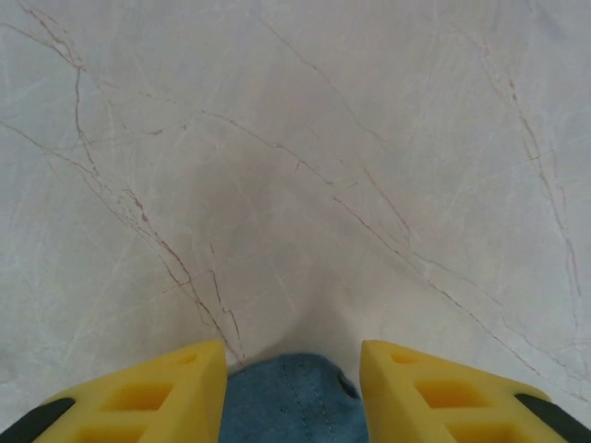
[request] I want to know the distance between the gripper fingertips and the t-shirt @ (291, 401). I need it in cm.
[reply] 1.5cm.
